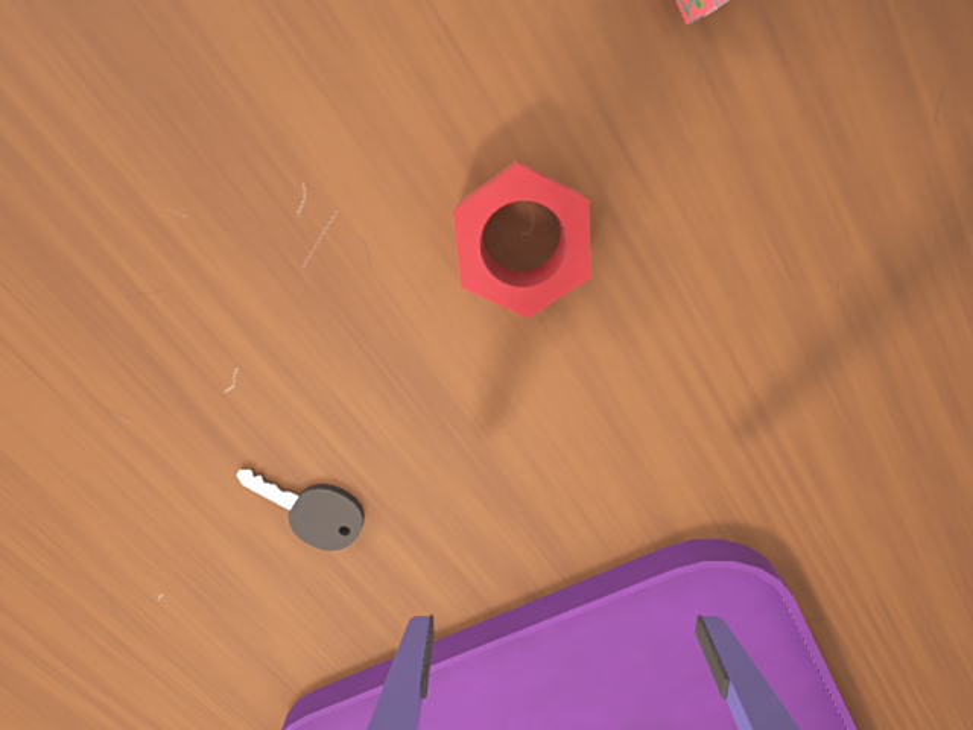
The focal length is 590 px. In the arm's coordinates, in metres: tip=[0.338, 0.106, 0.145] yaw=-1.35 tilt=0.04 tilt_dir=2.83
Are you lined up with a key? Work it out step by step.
Key: at (313, 510)
Going straight down, the gripper lands at: (551, 514)
Gap right in the picture ~ -0.076 m
Gap up in the picture ~ 0.004 m
Picture right, in the arm's axes = (cos(yaw), sin(yaw)) = (cos(-1.35), sin(-1.35)) = (0.219, -0.976)
Picture up, in the arm's axes = (-sin(yaw), cos(yaw)) = (0.976, 0.219)
Move = gap right * picture right + gap up * picture up = -0.076 * (0.219, -0.976) + 0.004 * (0.976, 0.219) = (-0.013, 0.075) m
Goal = tip + move = (0.338, 0.106) + (-0.013, 0.075) = (0.325, 0.181) m
Distance to move = sqrt((-0.013)**2 + 0.075**2) = 0.076 m
Lined up (within 0.02 m)? 0.076 >= 0.02, so no
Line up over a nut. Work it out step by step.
Nut: at (541, 279)
Going straight down, the gripper lands at: (551, 514)
Gap right in the picture ~ -0.005 m
Gap up in the picture ~ 0.082 m
Picture right, in the arm's axes = (cos(yaw), sin(yaw)) = (cos(-1.35), sin(-1.35)) = (0.219, -0.976)
Picture up, in the arm's axes = (-sin(yaw), cos(yaw)) = (0.976, 0.219)
Move = gap right * picture right + gap up * picture up = -0.005 * (0.219, -0.976) + 0.082 * (0.976, 0.219) = (0.079, 0.023) m
Goal = tip + move = (0.338, 0.106) + (0.079, 0.023) = (0.417, 0.129) m
Distance to move = sqrt(0.079**2 + 0.023**2) = 0.082 m
Already lined up (within 0.02 m)? 0.082 >= 0.02, so no
